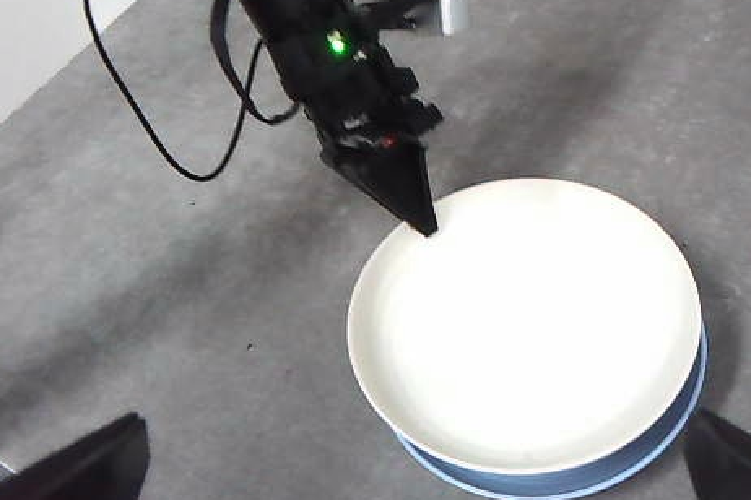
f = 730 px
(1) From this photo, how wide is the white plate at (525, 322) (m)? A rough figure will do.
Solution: 0.20
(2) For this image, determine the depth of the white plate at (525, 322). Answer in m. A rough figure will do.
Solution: 0.46
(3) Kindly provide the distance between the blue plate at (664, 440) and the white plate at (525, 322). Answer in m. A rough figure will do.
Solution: 0.11
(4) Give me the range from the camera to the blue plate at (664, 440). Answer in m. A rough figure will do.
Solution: 0.39
